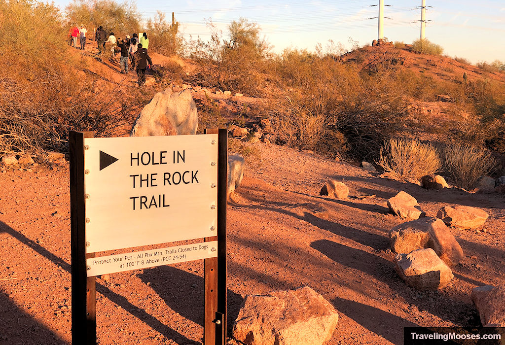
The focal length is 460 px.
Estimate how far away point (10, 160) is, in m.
8.328
